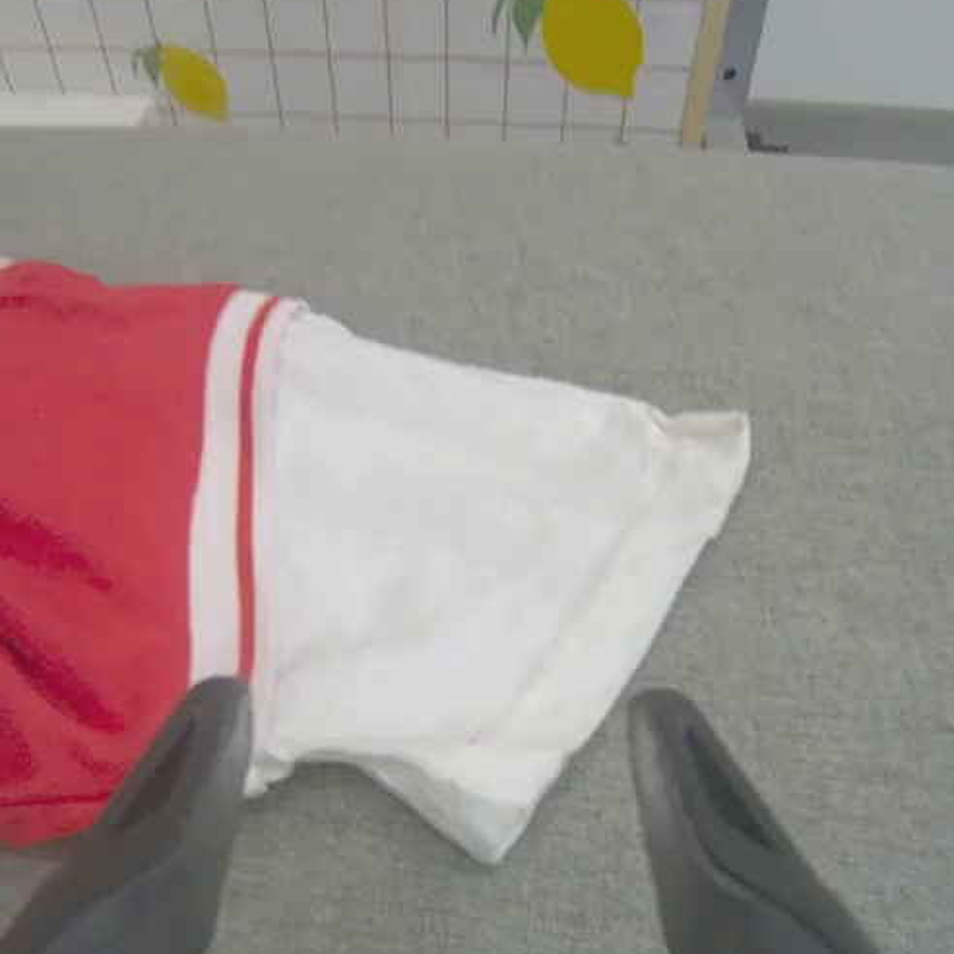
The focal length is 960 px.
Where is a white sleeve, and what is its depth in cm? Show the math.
Pixel: (493, 508)
Edge pixels: (256, 553), (646, 646)
Size in the image = √((646 - 256)² + (646 - 553)²) = 401 px
True size ≈ 8.3 cm
Depth = focal length · true size / size in the image = 960 · 8.3 / 401 = 19.9 cm
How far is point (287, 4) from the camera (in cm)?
75.6
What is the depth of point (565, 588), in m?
0.20
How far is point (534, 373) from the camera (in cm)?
24.8
